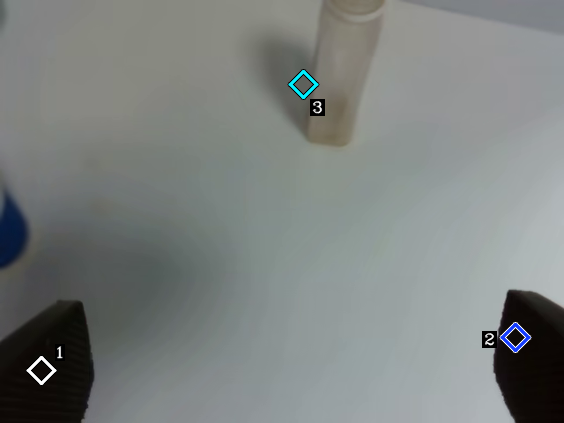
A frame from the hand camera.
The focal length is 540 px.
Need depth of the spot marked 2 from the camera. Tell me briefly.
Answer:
Approximately 11.0 cm.
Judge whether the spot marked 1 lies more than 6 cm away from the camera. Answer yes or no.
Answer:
yes
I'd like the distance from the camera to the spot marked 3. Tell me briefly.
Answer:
Roughly 51.5 cm.
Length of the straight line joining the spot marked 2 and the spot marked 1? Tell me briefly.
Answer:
Somewhere around 8.9 cm.
